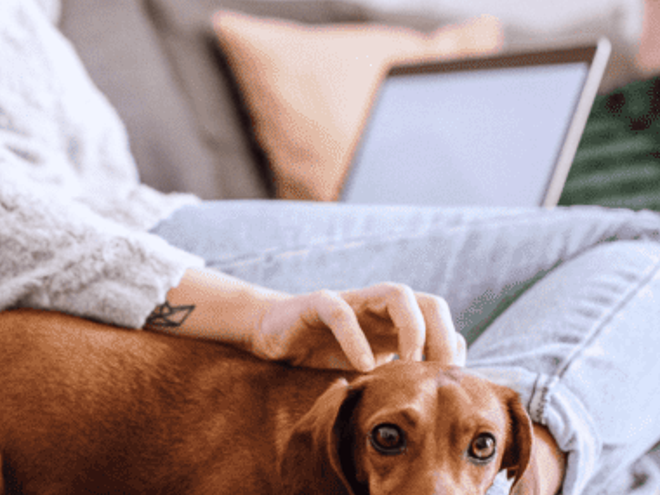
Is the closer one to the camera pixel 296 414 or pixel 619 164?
pixel 296 414

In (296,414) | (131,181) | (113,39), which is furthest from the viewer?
(113,39)

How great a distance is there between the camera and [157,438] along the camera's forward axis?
90 cm

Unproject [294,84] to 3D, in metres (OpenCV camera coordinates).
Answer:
(-0.07, -0.31, 2.12)

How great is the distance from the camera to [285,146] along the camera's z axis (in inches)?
83.3

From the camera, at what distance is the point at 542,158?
1.67 metres

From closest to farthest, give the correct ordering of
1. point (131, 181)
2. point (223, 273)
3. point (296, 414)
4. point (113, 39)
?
point (296, 414) → point (223, 273) → point (131, 181) → point (113, 39)

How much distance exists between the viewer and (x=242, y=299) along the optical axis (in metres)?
0.95

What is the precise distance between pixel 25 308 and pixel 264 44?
1259 millimetres

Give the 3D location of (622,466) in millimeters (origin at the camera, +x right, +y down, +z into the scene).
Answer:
(271, 207, 1106)

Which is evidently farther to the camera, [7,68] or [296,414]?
[7,68]

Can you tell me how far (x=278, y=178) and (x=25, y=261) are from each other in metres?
1.20

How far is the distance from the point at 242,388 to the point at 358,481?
0.53 ft

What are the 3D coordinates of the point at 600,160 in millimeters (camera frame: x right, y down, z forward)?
(488, -160, 2158)

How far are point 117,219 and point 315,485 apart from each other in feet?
1.52

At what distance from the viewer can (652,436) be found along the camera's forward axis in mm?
1140

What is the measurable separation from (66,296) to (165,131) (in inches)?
37.3

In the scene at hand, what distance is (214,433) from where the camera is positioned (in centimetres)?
90

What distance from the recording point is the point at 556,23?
3.77 metres

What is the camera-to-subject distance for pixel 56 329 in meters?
0.93

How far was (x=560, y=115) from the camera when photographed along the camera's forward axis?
168 cm

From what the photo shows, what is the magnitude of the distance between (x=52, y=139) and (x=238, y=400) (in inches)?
17.5

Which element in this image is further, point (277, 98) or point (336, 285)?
point (277, 98)
